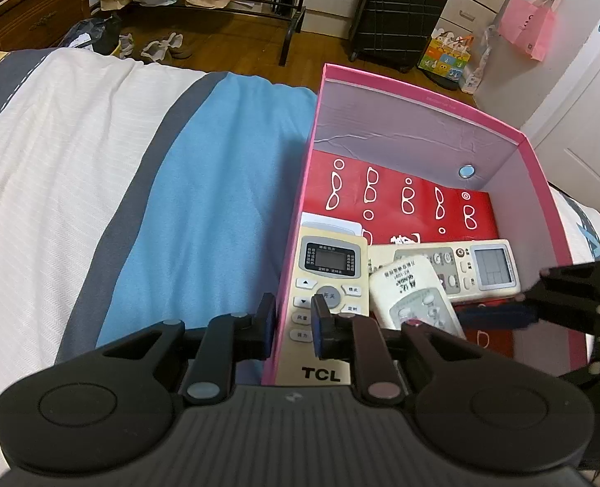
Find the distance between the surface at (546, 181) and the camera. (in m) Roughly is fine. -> 0.20m.
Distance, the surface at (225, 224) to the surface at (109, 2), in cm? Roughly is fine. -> 144cm.
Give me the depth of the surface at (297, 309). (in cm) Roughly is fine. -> 18cm.
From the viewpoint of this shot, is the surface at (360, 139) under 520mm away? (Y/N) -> Y.
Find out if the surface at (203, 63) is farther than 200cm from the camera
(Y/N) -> N.
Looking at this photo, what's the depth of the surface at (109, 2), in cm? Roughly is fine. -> 86cm.
